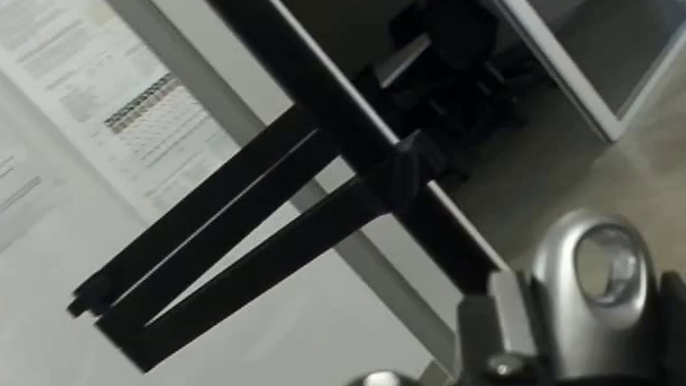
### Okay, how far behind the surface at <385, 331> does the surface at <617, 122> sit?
About 183 cm.

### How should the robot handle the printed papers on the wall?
Touch them gently with light pressure so they don't tear or crease.

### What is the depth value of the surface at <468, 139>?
About 521 cm.

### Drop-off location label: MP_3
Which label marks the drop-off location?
The drop-off location is labelled MP_3.

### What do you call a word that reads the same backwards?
A word that reads the same backwards is called a palindrome.

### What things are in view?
Printed papers, a black folded arm, a dark chair, a pale-framed panel, metal gripper parts

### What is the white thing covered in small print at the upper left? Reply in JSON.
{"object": "printed paper"}

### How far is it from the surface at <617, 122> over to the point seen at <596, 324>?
About 467 cm.

